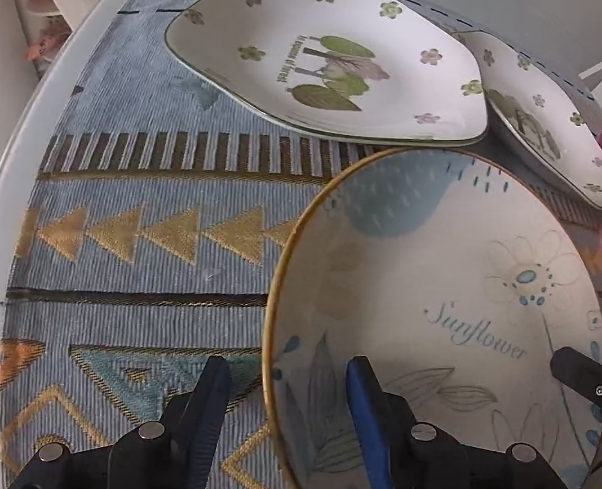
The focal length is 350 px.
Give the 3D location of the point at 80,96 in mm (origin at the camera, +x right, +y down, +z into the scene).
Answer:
(-127, -91, 160)

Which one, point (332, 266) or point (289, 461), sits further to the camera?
point (332, 266)

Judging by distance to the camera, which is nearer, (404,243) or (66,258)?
(66,258)

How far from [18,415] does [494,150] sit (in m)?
0.322

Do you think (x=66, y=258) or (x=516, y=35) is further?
(x=516, y=35)

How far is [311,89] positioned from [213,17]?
8.1cm

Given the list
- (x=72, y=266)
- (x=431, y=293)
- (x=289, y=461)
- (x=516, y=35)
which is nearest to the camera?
(x=289, y=461)

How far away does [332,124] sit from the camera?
0.578 ft

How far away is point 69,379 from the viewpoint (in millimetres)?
104

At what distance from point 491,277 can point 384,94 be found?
12.4 cm

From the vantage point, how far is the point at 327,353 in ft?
0.402

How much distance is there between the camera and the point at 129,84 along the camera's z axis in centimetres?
17.2

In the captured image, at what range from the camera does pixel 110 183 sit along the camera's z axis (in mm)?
142

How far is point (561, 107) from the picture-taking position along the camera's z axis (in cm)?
26.7

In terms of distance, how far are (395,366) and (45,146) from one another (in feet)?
0.667

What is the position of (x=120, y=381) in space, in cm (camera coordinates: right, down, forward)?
(-6.8, 5.0, 11.0)

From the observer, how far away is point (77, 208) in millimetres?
134

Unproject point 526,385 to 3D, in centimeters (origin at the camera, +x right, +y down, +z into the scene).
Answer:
(11.9, 7.0, 14.2)

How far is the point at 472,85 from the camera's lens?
18.5 cm

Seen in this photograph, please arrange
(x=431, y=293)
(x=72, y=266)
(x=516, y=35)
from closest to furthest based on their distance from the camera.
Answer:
(x=72, y=266), (x=431, y=293), (x=516, y=35)

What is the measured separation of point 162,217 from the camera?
0.142m

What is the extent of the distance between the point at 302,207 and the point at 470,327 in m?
0.098

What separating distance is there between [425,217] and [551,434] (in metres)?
0.140
